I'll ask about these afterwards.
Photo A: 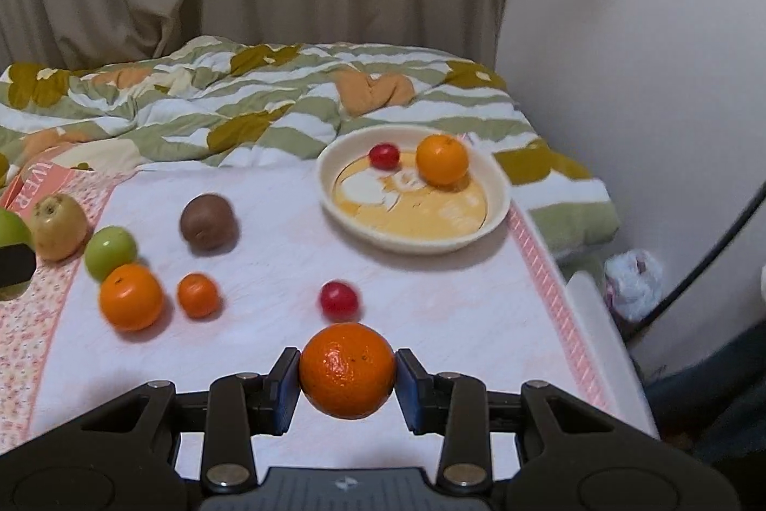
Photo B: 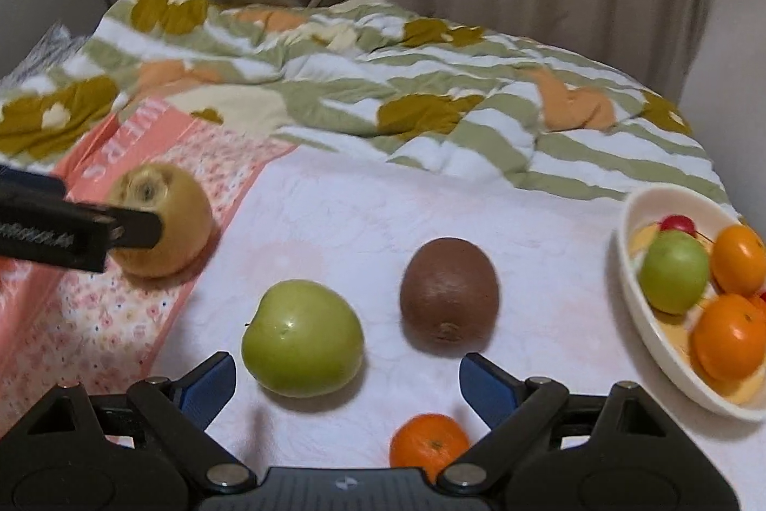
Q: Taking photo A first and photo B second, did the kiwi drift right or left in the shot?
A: Right.
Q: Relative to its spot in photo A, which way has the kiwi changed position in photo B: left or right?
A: Right.
